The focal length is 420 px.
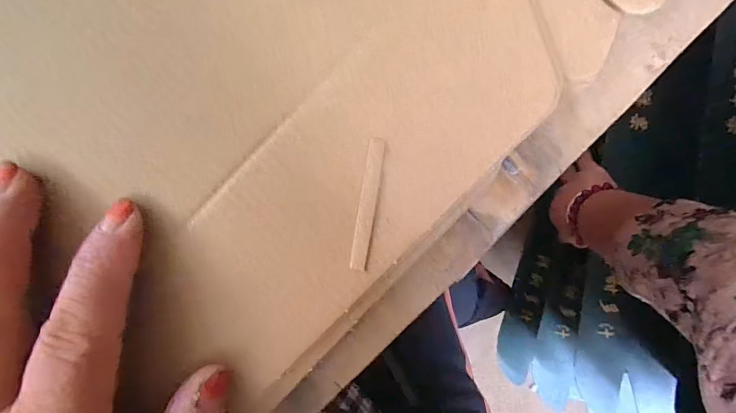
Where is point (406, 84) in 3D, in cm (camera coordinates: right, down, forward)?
(1.3, -4.2, 14.6)

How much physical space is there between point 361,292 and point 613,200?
1.281 feet

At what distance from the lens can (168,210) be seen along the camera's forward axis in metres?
0.15

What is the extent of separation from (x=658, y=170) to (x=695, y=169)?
1.36 inches

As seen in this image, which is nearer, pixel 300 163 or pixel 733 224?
pixel 300 163

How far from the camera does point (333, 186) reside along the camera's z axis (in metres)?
0.15

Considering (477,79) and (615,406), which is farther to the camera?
(615,406)

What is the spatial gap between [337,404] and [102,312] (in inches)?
9.71

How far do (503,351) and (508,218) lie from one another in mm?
568

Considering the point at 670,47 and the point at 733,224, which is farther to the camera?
the point at 733,224

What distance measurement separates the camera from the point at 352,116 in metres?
0.15

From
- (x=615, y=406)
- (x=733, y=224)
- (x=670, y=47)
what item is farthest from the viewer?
(x=615, y=406)

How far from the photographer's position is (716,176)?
44.5 centimetres

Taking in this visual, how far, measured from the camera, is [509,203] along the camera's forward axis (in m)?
0.16

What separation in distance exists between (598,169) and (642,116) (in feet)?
0.25

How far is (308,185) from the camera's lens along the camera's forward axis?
0.15 meters

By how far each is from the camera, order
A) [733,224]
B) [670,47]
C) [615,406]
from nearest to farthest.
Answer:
[670,47], [733,224], [615,406]

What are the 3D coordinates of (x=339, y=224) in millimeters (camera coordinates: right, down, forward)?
(-10, 7, 151)

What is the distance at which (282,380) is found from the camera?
0.16 metres

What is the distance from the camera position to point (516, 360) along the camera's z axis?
64.8 centimetres

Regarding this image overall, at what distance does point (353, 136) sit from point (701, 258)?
253 mm

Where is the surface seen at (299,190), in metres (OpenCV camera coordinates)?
(-0.025, -0.006, 0.150)

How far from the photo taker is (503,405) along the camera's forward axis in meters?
0.98
